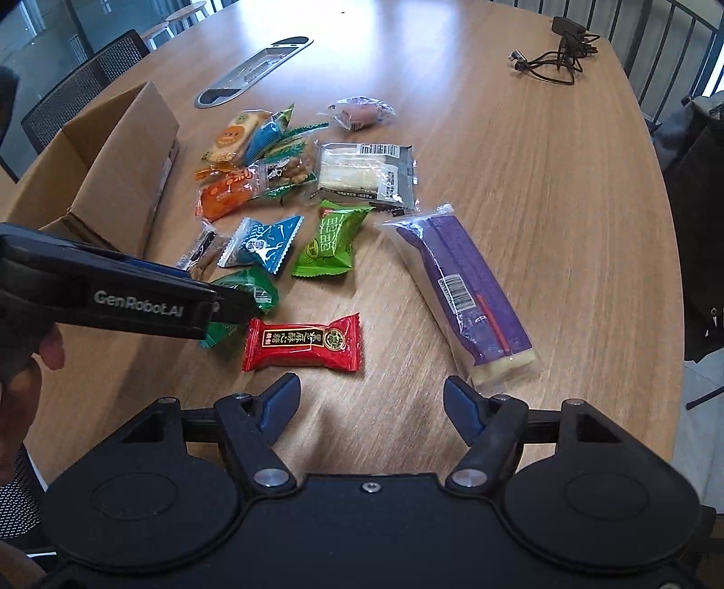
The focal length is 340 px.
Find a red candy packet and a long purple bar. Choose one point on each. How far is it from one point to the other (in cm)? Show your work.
Red candy packet: pixel (304, 347), depth ≈ 19.2 cm
Long purple bar: pixel (466, 290), depth ≈ 18.7 cm
Gap in the image plane ≈ 9.8 cm
Depth gap = 19.2 - 18.7 = 0.5 cm
Total distance = √(gap in the image plane² + depth gap²) = √(9.8² + 0.5²) = 9.8 cm
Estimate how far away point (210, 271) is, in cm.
24.1
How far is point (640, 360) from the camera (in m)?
0.186
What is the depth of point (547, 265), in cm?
22.5
